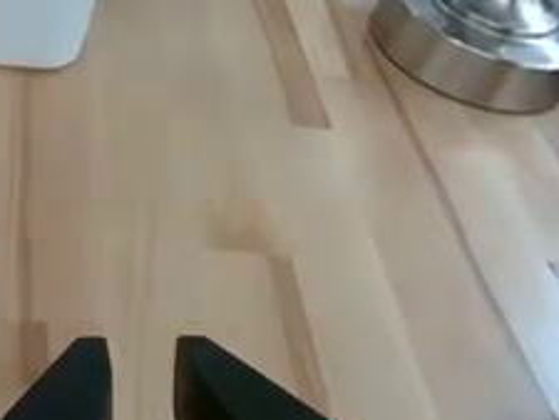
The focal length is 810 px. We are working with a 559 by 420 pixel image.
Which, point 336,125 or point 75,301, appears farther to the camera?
point 336,125

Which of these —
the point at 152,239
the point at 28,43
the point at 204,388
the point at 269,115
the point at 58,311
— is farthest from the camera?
the point at 269,115

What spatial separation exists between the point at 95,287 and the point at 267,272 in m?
0.08

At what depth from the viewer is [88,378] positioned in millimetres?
87

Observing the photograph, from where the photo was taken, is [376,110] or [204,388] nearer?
[204,388]

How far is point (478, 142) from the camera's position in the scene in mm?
480

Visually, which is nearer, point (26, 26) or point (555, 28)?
point (26, 26)

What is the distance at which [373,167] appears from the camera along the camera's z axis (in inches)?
17.19

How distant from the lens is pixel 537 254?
0.42m

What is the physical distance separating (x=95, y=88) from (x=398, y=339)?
0.19m

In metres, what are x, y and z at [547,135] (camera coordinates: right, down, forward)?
(0.146, -0.041, 0.507)

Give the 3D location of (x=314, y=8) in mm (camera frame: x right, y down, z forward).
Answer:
(19, -127, 539)

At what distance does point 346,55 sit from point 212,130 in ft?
0.41

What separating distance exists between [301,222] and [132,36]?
0.509 feet

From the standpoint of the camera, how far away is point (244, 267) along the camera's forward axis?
1.165ft

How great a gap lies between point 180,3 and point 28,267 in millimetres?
238

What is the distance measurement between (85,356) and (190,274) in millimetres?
248

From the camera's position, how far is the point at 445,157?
0.46 metres

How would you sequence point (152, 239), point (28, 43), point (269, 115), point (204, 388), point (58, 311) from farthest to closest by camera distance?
point (269, 115) > point (28, 43) > point (152, 239) > point (58, 311) > point (204, 388)

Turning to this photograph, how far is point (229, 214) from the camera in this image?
1.234 feet

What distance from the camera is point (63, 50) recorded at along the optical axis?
1.331ft

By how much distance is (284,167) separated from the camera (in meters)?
0.41

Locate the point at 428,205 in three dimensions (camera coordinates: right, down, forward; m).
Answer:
(0.070, -0.002, 0.428)
